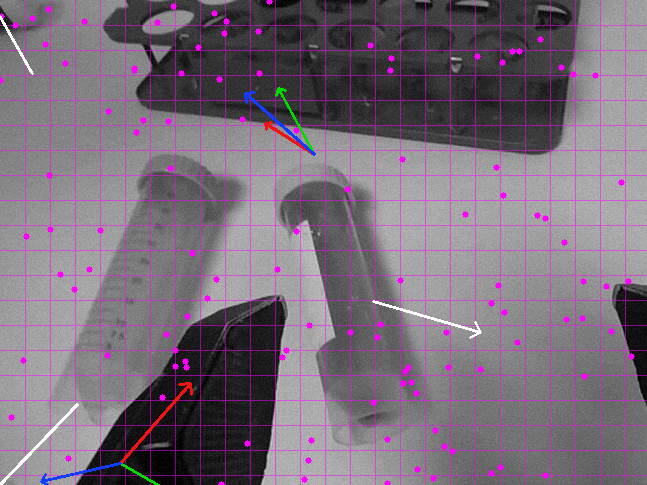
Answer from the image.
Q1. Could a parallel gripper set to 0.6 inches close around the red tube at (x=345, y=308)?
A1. no

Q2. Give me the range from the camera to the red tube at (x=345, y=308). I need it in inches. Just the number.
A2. 8.0

